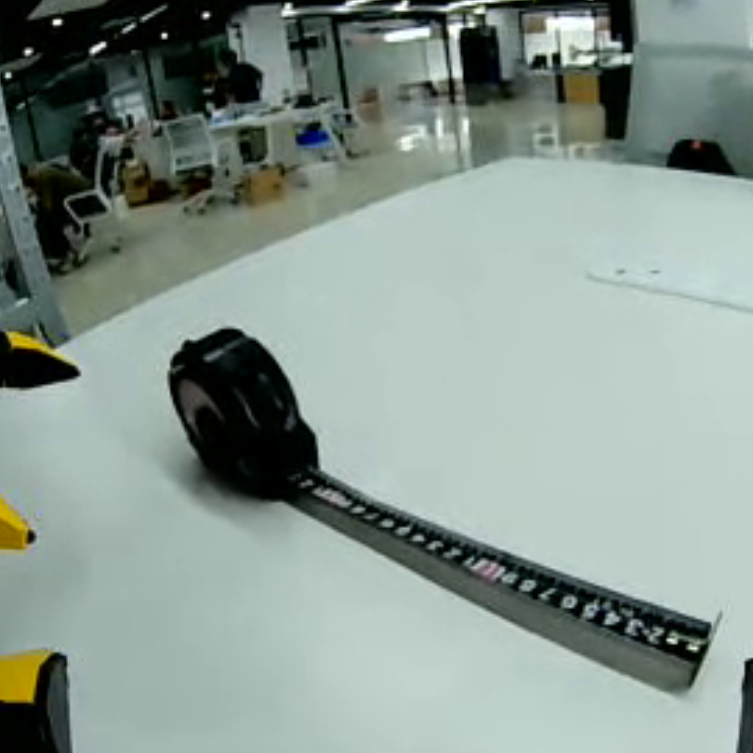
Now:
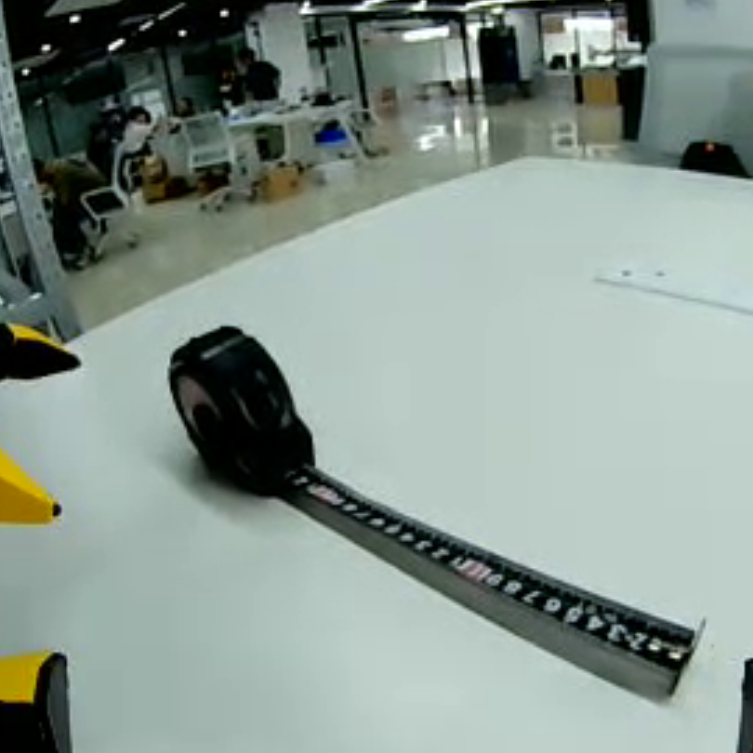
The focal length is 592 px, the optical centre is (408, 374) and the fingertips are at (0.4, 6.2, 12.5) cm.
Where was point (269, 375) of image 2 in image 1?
[272, 377]
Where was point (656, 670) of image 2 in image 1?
[675, 663]
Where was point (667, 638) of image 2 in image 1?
[684, 631]
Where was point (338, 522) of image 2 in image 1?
[345, 524]
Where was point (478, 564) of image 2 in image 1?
[492, 564]
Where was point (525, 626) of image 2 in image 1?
[541, 622]
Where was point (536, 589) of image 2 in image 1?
[552, 587]
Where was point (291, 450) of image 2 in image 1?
[295, 453]
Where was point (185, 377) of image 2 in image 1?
[186, 381]
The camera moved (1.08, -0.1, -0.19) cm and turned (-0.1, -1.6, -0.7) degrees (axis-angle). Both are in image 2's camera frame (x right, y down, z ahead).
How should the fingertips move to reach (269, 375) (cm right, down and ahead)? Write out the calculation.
Same point in image 1: (272, 377)
Lens distortion: small
With the camera's turn undone = (272, 377) rotated by (0.1, 1.6, 0.7) degrees = (289, 374)
Parallax in x = 289 − 269 = 20 px
Pixels from centre = 289 − 408 = -119 px
Depth = (focal length × move right − pixels from centre × move ahead) ÷ parallax = (592 × 1.08 − (-119) × (-0.19)) ÷ 20 = (639.36 − 22.61) ÷ 20 = 616.75 ÷ 20 = 30.8 cm
Right of the camera ≈ -7.4 cm
Down from the camera ≈ 0.0 cm
From the fingertips = (right, down, depth) − fingertips = (-7.4, 0.0, 30.8) − (0.4, 6.2, 12.5) = (-7.8, -6.2, 18.3) cm
If I closed now, would that point be between the fingertips? no
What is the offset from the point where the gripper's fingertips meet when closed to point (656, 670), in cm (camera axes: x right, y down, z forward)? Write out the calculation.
Same point in image 1: (675, 663)
Lens distortion: too large to triangulate
Estimated depth ≈ 18.8 cm
Right of the camera ≈ 9.3 cm
Down from the camera ≈ 11.1 cm
From the fingertips = (right, down, depth) − fingertips = (9.3, 11.1, 18.8) − (0.4, 6.2, 12.5) = (8.9, 4.9, 6.3) cm
If I closed now, would that point be between the fingertips? no
